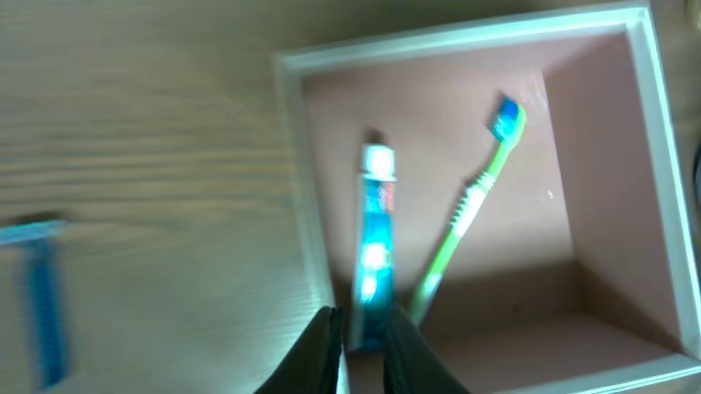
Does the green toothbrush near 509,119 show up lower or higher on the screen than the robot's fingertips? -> higher
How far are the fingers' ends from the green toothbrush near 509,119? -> approximately 23.0 cm
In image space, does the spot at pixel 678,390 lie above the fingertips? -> no
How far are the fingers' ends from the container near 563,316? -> approximately 24.2 cm
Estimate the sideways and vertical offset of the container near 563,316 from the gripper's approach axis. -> right: 16.0 cm / down: 12.7 cm
